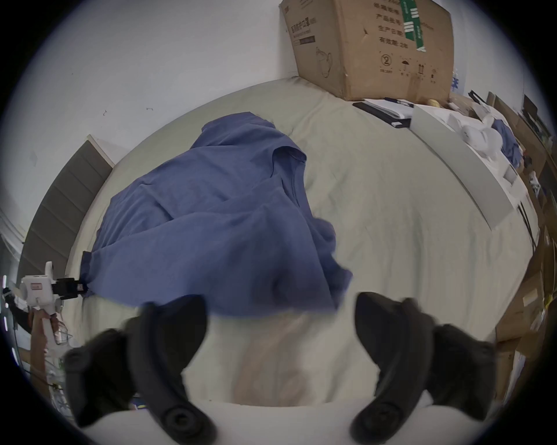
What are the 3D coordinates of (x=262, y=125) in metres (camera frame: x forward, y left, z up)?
(0.288, 0.032, 0.193)

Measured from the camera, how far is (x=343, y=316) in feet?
0.412

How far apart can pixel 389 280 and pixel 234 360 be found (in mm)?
169

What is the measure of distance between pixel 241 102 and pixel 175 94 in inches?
21.89

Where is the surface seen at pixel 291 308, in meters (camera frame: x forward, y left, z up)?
(0.165, -0.014, -0.094)

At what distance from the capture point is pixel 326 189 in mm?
205

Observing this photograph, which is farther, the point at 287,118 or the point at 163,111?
the point at 163,111

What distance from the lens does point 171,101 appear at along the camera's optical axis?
0.674 meters

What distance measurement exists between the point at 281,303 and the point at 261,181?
6.35 inches

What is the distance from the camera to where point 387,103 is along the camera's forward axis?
0.313 m

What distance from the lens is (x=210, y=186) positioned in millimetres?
242

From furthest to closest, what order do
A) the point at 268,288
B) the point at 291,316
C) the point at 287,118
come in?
the point at 287,118
the point at 268,288
the point at 291,316

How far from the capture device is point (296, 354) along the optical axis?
0.380 ft

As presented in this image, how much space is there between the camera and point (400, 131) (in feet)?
0.817

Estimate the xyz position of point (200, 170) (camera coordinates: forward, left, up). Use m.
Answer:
(0.275, 0.143, 0.096)

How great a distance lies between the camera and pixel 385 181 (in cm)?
19.3

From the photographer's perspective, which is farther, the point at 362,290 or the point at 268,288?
the point at 268,288

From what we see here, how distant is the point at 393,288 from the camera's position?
0.411 feet

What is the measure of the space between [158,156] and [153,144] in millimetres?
264

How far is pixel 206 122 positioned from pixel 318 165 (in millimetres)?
478

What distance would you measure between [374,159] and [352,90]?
0.318 m

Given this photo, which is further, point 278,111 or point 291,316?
point 278,111

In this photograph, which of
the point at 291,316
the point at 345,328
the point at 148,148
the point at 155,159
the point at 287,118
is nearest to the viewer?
the point at 345,328
